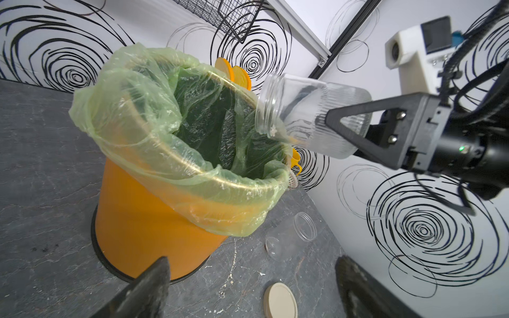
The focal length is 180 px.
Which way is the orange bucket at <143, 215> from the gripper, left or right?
Left
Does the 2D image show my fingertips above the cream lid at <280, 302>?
Yes
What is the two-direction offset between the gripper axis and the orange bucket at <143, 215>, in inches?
Left by 4.9 in and down by 2.1 in
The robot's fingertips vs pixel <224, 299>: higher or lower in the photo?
Higher
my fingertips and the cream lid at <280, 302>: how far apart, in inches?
Roughly 14.9 in
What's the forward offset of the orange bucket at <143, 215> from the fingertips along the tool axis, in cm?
Roughly 9.2 cm
